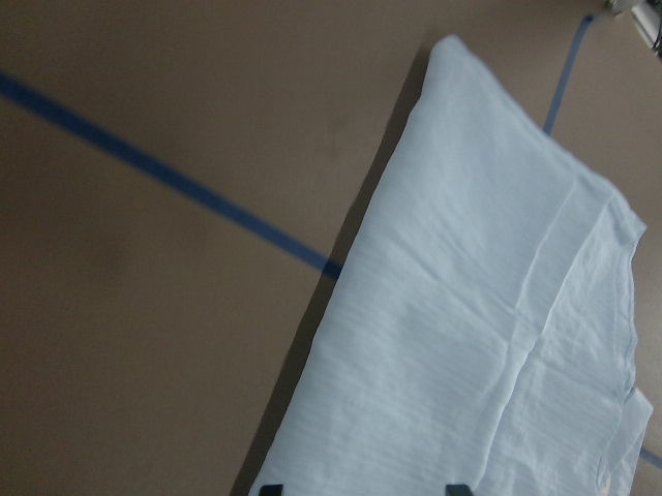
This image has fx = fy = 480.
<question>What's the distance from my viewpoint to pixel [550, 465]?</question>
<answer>Around 39.5 centimeters</answer>
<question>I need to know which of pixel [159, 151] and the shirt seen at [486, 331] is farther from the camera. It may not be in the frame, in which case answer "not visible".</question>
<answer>The shirt seen at [486, 331]</answer>
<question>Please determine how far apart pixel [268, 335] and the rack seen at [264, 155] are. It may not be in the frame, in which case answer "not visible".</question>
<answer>not visible</answer>
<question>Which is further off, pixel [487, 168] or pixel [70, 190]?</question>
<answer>Pixel [487, 168]</answer>
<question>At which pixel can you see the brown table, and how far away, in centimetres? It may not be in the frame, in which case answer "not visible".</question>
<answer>[156, 342], 23.9 centimeters</answer>
